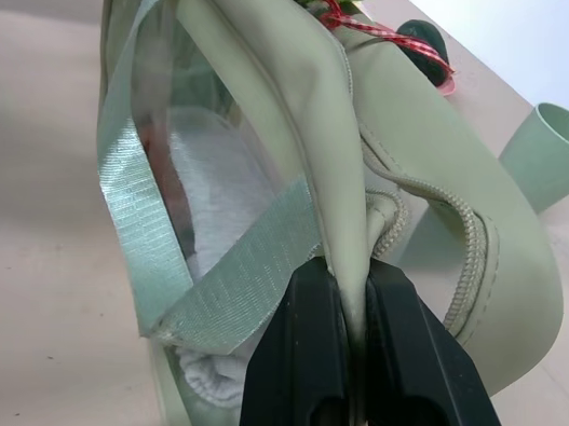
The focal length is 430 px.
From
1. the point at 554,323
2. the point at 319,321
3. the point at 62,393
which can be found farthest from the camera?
the point at 62,393

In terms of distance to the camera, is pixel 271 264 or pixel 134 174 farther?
pixel 134 174

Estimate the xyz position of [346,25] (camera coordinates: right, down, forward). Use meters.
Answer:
(0.021, -0.065, 0.149)

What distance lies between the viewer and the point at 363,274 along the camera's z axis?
8.0cm

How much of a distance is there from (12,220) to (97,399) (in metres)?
0.109

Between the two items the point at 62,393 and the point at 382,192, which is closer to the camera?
the point at 382,192

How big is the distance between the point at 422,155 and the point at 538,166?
26.6 cm

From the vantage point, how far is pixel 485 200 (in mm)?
102

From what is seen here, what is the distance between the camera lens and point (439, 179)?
109 mm

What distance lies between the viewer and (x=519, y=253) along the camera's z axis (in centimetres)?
9.3

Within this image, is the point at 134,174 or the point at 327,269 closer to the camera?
the point at 327,269

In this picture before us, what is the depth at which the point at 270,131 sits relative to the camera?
0.122 meters

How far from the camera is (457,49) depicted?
0.689 m

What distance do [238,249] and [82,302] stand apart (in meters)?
0.130

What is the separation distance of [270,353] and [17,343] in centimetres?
17.3

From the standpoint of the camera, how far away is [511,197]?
0.103 metres

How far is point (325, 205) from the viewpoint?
9.0 centimetres

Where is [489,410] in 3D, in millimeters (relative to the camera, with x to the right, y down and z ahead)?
(29, 28, 58)

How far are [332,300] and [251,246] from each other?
0.048 m

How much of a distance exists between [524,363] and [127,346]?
170mm

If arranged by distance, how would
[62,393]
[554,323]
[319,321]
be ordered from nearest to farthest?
1. [319,321]
2. [554,323]
3. [62,393]

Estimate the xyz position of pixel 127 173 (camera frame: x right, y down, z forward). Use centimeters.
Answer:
(-6.7, -1.7, 18.7)

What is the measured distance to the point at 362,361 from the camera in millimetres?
74
